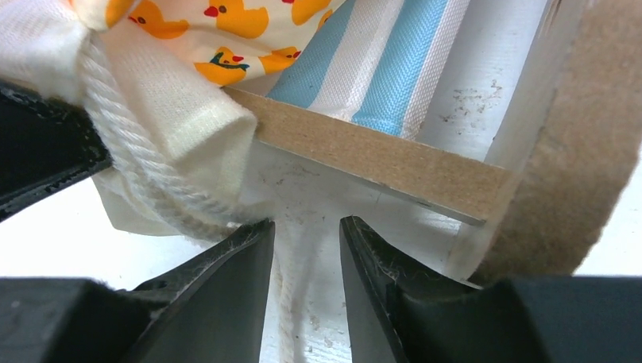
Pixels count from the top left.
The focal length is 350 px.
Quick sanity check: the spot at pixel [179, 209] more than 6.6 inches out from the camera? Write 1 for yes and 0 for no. 0
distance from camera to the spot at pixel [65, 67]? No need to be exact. around 3 inches
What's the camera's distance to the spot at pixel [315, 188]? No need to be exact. around 9 inches
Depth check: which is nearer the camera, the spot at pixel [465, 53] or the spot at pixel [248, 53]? the spot at pixel [248, 53]
